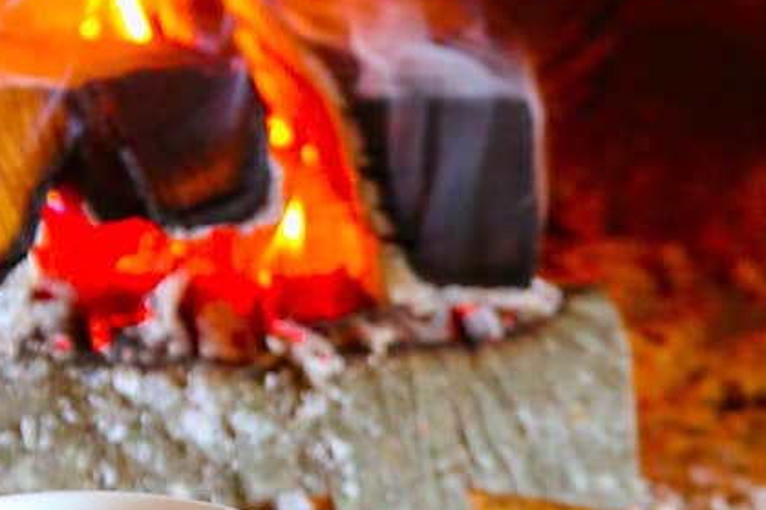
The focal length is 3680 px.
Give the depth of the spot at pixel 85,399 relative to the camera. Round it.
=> 1.22 meters or so.
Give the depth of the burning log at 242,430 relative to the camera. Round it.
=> 1.21 meters or so.
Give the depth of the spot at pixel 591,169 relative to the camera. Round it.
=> 1.76 meters or so.
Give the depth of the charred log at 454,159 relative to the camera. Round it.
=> 1.24 meters or so.
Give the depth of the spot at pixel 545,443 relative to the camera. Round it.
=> 1.24 meters or so.
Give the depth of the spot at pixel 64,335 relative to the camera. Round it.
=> 1.26 meters or so.
